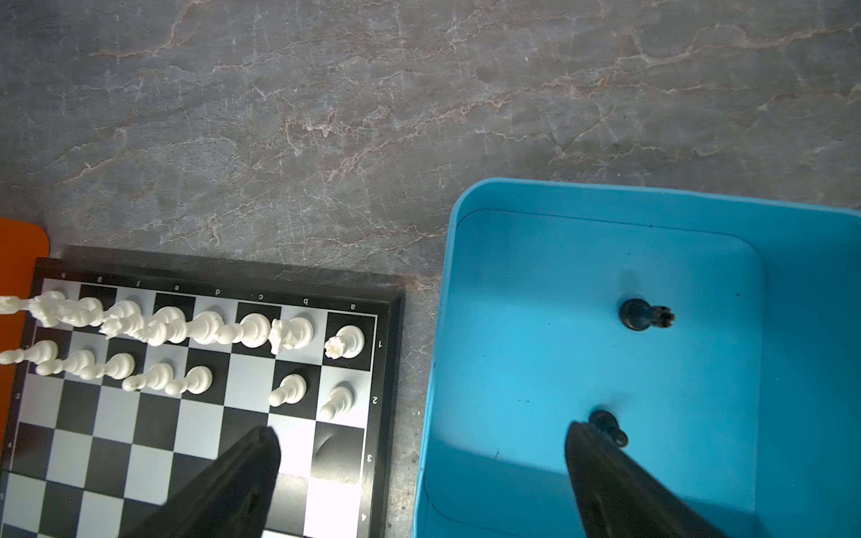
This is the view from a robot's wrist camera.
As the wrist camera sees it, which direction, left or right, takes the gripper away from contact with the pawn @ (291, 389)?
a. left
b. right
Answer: b.
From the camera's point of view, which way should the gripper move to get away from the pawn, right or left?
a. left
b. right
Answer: b.
